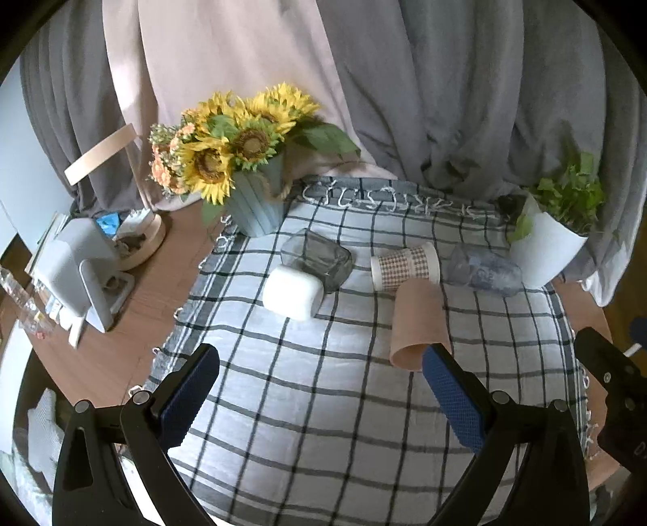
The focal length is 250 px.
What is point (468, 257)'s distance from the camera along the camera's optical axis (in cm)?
32.1

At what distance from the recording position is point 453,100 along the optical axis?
1.016 ft

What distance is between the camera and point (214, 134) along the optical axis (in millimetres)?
258

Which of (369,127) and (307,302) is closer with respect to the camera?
(307,302)

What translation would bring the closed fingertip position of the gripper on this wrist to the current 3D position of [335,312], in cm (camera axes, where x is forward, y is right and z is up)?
(22.3, 2.1, -1.9)

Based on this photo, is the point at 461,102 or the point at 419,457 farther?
the point at 461,102

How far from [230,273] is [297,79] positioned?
1.203ft

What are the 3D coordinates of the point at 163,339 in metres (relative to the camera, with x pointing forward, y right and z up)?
(0.339, -0.256, -0.106)

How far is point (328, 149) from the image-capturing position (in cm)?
37.3

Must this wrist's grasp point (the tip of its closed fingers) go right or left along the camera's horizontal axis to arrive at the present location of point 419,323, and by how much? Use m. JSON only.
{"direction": "right", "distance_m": 0.111}

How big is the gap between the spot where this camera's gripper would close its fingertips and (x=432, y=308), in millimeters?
196

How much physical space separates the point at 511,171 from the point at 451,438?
541 mm

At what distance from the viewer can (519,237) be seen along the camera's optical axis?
0.948 feet

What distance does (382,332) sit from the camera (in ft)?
1.068

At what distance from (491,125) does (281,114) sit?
33.7 cm

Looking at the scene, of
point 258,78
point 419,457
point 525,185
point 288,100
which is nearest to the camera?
point 419,457

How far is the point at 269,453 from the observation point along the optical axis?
0.760ft

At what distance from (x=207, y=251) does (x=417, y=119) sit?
46.9 cm

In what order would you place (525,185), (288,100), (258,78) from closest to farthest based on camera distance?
(288,100) < (258,78) < (525,185)

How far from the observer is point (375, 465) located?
0.216 metres

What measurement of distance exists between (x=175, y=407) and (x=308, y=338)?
0.878 feet

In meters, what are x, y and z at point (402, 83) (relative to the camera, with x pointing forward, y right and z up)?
(0.295, 0.131, 0.307)

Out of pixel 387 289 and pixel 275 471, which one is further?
pixel 387 289

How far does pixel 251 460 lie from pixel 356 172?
1.798ft

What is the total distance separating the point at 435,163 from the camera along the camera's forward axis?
1.378 feet

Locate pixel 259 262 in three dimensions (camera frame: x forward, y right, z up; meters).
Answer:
(0.424, -0.107, 0.021)

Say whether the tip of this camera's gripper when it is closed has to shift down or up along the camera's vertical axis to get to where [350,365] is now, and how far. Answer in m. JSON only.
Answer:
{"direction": "down", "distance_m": 0.081}
